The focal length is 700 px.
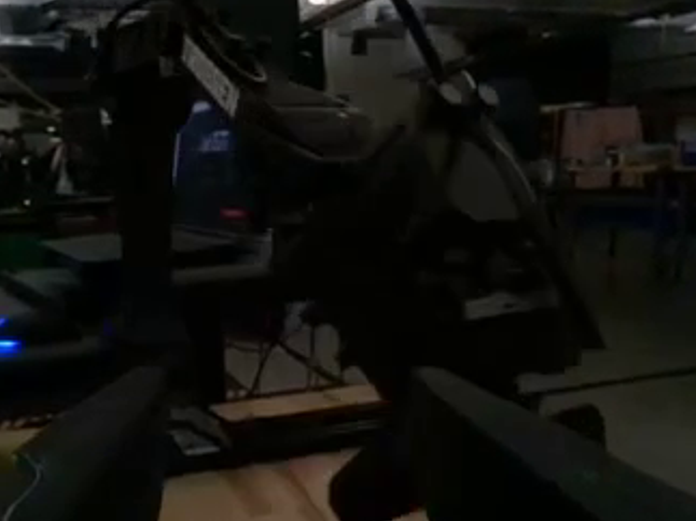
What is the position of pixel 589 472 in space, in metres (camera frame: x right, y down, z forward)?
(0.024, 0.021, 0.075)

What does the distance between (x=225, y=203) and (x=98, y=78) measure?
0.58 m

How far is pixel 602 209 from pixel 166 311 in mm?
5274

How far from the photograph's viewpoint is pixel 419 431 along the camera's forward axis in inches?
4.09

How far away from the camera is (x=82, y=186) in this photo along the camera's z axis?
3.81m

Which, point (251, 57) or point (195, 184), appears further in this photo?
point (195, 184)

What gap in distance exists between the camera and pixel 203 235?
117.0 cm

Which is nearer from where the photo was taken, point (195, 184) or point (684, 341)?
point (195, 184)

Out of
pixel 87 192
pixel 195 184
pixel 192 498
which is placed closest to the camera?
pixel 192 498

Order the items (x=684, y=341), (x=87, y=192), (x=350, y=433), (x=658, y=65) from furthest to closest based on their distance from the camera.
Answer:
1. (x=658, y=65)
2. (x=684, y=341)
3. (x=87, y=192)
4. (x=350, y=433)

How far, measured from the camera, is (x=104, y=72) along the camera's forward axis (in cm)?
54.6

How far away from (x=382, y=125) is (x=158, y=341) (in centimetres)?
37.7

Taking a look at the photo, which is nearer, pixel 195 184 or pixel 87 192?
pixel 195 184

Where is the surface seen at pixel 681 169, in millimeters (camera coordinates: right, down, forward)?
(2254, -629, 5295)

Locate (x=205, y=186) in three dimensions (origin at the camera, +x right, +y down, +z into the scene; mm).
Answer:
(-252, -130, 1205)

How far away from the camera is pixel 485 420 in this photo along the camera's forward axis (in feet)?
0.29

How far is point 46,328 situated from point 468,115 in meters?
0.75

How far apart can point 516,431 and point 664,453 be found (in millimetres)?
3060

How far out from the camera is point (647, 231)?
5.47 metres

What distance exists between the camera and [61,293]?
3.544ft

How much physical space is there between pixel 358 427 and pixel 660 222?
5184 millimetres

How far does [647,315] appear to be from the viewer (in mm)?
4984

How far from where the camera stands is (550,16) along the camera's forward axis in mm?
5772
